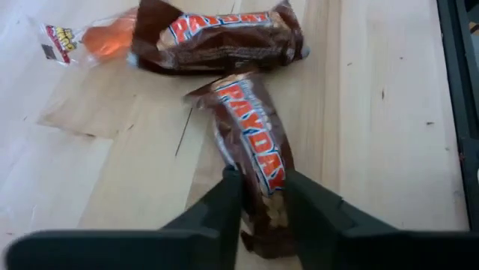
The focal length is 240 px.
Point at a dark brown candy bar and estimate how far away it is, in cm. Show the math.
Location: (251, 139)
Edge pixels: (220, 78), (291, 255)
Apparent size = √((291 − 220)² + (255 − 78)²) = 191 px
Physical size ≈ 8.6 cm
Depth = focal length × physical size / apparent size = 240 × 8.6 / 191 = 10.8 cm
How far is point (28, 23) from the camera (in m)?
0.149
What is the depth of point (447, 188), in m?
0.125
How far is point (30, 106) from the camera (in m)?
0.130
